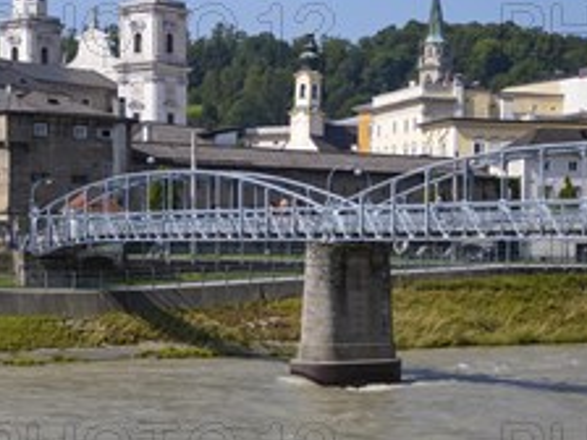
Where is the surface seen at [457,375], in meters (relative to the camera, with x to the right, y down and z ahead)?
(4.47, 4.25, 48.74)

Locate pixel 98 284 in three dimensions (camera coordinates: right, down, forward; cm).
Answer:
(-677, 222, 6110)

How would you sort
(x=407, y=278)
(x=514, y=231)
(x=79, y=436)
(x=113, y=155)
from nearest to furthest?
(x=79, y=436)
(x=514, y=231)
(x=407, y=278)
(x=113, y=155)

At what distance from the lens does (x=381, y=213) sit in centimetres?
4846

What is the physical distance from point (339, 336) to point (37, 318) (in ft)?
42.2

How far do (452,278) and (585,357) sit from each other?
9679mm

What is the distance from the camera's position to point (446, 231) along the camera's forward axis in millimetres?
46859

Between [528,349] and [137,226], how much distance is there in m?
13.6

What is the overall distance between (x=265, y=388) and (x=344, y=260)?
4.33m

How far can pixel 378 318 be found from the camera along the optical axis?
4740cm

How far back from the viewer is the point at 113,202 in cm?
7759

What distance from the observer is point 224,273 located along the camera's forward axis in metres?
65.4

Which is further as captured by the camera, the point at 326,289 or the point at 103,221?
the point at 103,221

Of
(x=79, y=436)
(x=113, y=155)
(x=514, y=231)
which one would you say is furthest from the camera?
(x=113, y=155)

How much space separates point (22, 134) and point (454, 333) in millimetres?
23206

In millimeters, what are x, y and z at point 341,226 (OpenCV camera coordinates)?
(1351, 177, 49359)

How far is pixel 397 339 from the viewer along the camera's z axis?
192ft

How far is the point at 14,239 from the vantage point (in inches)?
2618

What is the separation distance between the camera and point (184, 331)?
5673 centimetres

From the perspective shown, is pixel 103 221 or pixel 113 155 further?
pixel 113 155

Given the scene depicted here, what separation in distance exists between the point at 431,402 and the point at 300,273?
71.7ft

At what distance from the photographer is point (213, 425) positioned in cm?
3769

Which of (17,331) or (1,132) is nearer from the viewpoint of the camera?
(17,331)
